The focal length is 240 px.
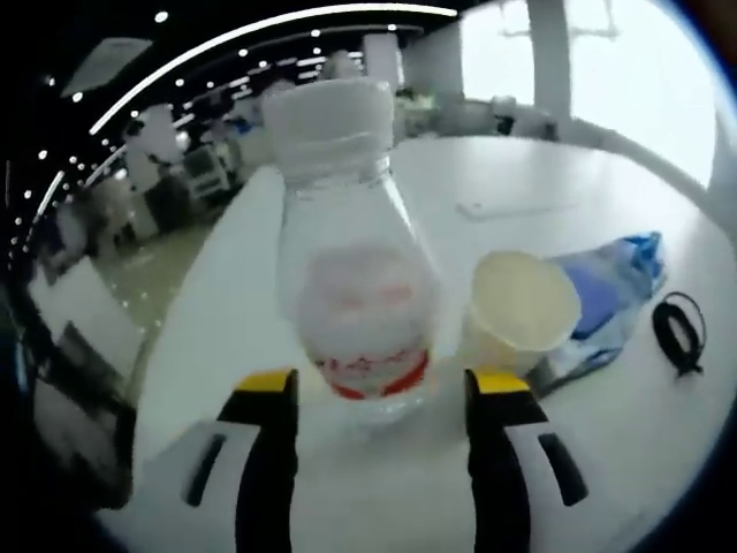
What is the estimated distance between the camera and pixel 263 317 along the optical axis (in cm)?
22.4

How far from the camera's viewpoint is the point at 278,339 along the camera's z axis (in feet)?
0.663

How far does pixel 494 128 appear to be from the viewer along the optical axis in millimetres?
1849

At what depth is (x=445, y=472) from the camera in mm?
108

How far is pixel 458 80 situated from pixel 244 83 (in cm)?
335.1

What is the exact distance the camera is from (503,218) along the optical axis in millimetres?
319

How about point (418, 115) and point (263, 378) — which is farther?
point (418, 115)

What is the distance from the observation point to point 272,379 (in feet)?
0.312

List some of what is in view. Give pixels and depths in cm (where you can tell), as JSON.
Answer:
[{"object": "clear plastic bottle", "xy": [359, 288]}, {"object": "black cable", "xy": [679, 334]}, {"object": "white table", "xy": [541, 173], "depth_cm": 48.0}, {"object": "cream paper cup", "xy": [524, 305], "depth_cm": 10.8}]

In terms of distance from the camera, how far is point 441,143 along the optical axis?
28.55 inches

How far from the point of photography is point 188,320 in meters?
0.227

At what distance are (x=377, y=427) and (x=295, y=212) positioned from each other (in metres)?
0.142

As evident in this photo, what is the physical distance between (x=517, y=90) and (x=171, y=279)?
4439 mm

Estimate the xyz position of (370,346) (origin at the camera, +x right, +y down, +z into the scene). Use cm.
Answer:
(-0.3, 2.5, 7.8)

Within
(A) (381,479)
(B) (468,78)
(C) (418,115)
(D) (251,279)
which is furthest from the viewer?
(B) (468,78)

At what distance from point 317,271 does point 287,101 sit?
48 millimetres

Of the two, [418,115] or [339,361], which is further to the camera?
[418,115]

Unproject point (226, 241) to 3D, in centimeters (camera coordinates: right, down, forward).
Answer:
(-25.9, -5.1, 35.7)
